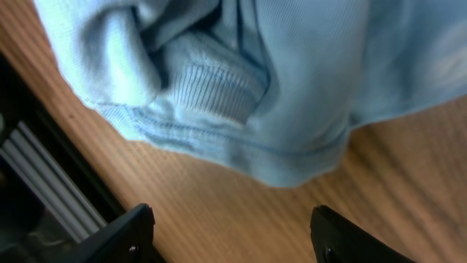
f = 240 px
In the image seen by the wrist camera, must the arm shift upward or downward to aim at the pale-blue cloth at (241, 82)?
Up.
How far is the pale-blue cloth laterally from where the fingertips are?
0.4 cm right.
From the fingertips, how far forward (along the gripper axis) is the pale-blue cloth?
2.0 cm.
